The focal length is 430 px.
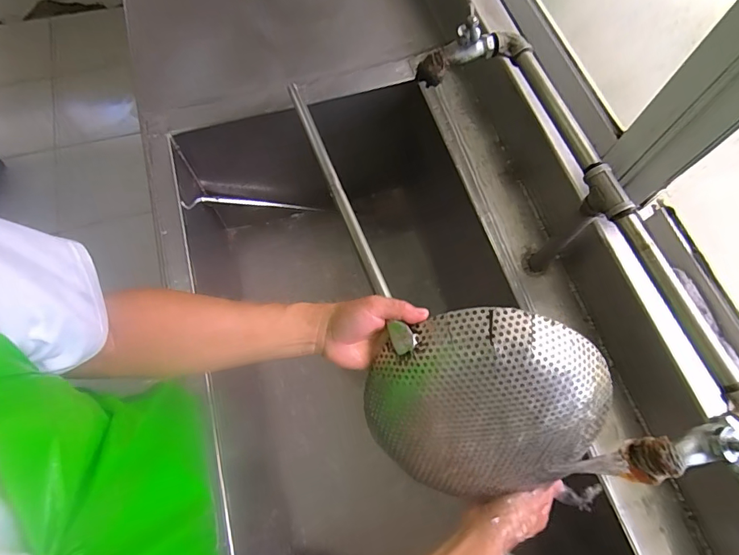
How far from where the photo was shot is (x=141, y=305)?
41.6 cm

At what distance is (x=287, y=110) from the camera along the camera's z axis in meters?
0.771

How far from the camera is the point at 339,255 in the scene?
103.4 centimetres

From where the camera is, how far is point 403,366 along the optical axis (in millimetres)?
464

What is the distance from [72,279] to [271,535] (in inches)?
26.24

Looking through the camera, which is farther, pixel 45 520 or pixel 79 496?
pixel 79 496

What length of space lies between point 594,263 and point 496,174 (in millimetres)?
213

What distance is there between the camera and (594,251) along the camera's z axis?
0.610 meters

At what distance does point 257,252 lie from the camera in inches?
42.44

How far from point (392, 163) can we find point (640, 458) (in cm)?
69.2

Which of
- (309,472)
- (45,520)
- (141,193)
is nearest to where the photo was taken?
(45,520)

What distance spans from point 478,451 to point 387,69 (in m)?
0.682

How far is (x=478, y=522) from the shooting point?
0.495 meters

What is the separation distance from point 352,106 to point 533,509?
0.689 meters

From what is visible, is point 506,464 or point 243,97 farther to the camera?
point 243,97

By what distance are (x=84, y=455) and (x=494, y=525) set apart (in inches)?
16.66

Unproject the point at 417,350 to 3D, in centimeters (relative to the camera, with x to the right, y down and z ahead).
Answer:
(5.1, 7.7, 45.4)

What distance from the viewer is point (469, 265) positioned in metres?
1.016

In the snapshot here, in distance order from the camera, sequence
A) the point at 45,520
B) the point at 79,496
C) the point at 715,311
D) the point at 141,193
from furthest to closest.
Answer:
the point at 141,193, the point at 715,311, the point at 79,496, the point at 45,520

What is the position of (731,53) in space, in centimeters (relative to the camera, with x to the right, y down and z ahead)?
(39.3, -24.3, 46.7)

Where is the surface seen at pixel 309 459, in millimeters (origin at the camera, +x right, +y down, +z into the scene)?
(-121, 369, 871)

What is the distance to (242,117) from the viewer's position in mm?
759

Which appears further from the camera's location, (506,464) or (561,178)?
(561,178)
